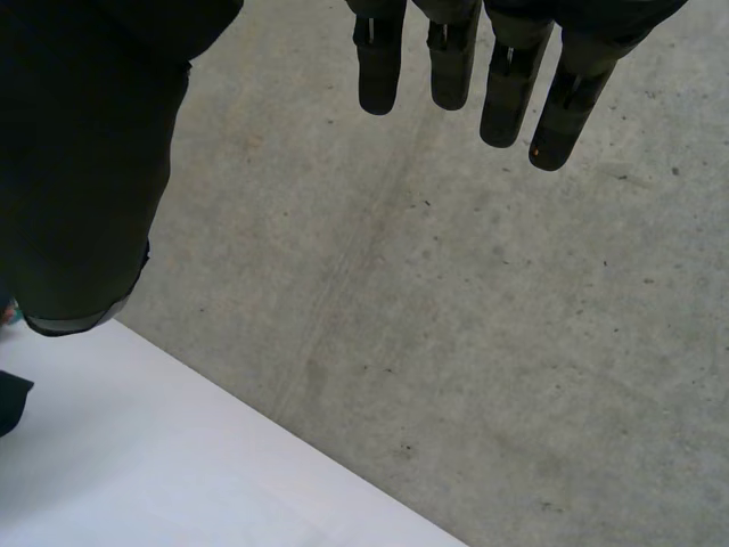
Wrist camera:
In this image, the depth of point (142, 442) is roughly 520 mm.
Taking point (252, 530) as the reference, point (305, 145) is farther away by 297 mm.
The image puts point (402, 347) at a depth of 688 mm.
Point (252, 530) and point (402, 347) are 325 mm apart.
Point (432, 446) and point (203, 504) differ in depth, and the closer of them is point (203, 504).
